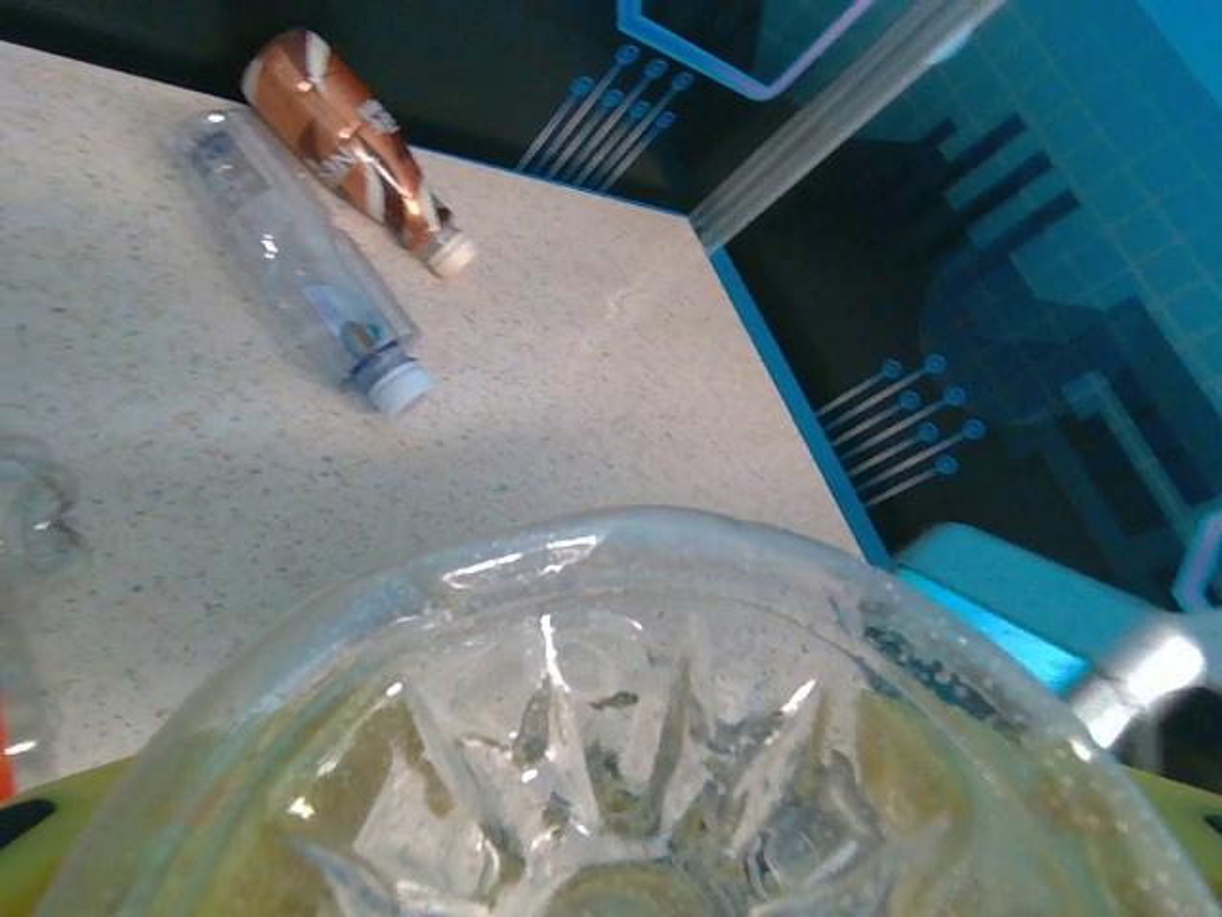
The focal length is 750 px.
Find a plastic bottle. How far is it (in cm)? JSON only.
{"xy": [333, 304], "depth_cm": 38.2}
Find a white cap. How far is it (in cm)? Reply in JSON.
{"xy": [405, 383], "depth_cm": 39.2}
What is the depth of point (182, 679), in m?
0.295
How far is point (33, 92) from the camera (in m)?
0.375
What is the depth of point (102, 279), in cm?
35.2
